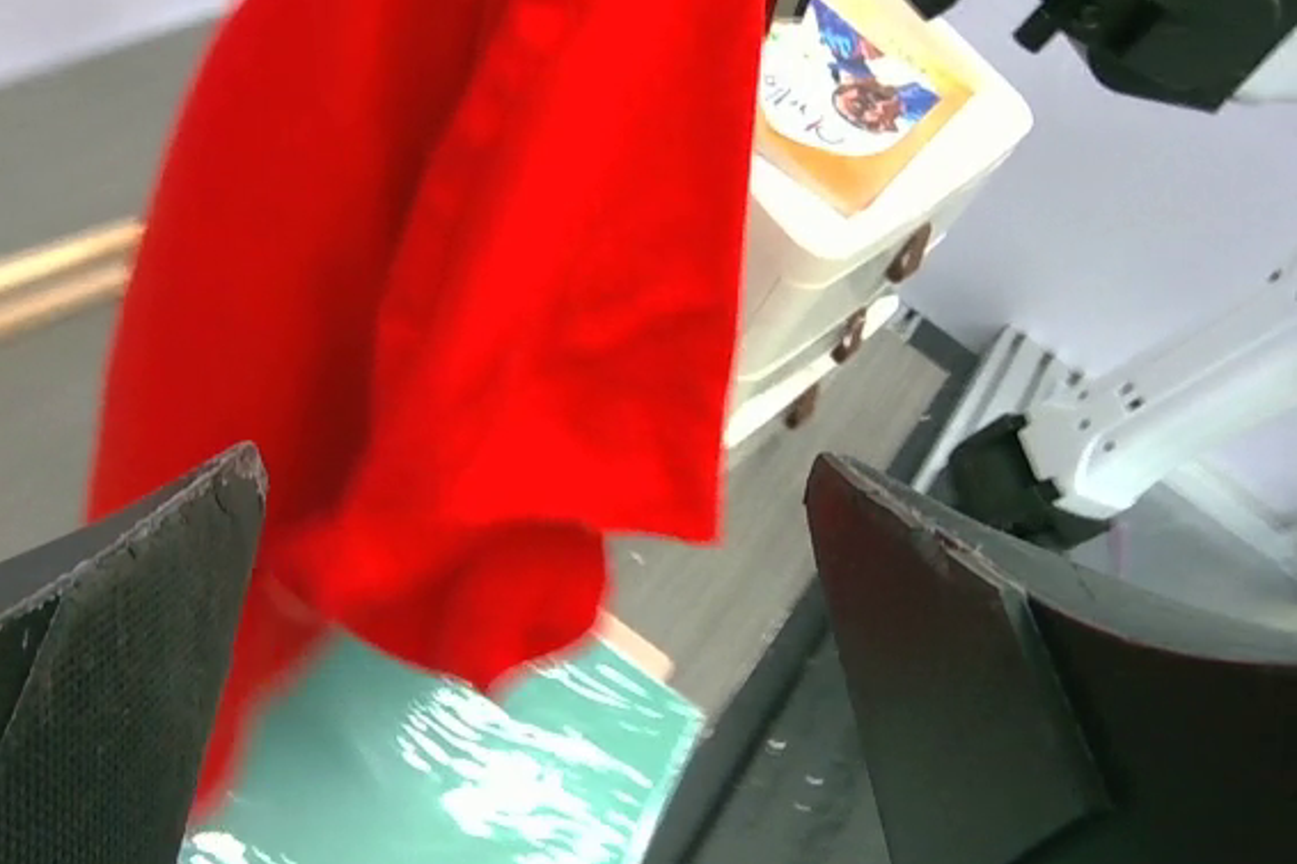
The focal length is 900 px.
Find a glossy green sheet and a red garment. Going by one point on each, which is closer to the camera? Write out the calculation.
Glossy green sheet: at (392, 784), depth: about 44.8 cm
Red garment: at (438, 257), depth: about 19.6 cm
Depths: 19.6 < 44.8
Answer: red garment
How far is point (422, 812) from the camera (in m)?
0.446
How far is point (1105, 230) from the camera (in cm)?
75.0
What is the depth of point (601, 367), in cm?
22.8
